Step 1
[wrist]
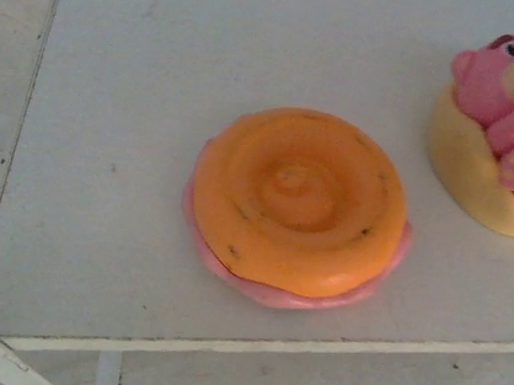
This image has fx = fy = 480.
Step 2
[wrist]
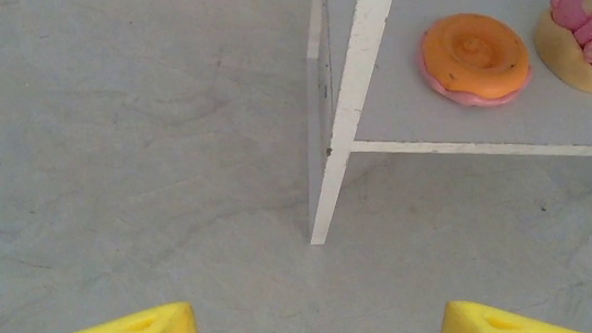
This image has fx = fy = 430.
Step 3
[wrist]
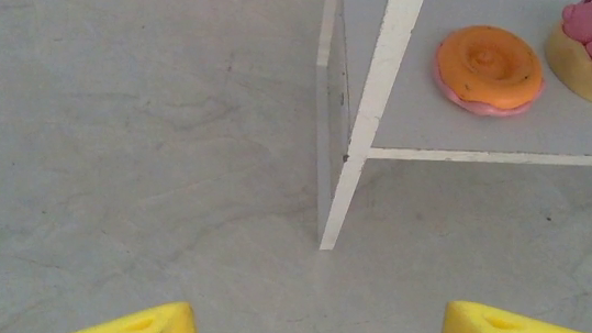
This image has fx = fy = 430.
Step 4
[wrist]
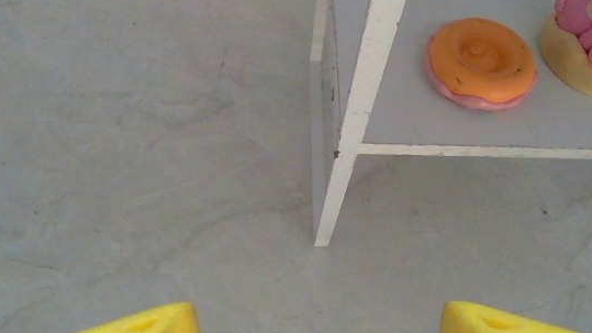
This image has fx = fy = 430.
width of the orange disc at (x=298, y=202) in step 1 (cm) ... 5.8
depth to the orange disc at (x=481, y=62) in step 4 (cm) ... 23.1
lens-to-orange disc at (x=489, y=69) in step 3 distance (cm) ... 23.5
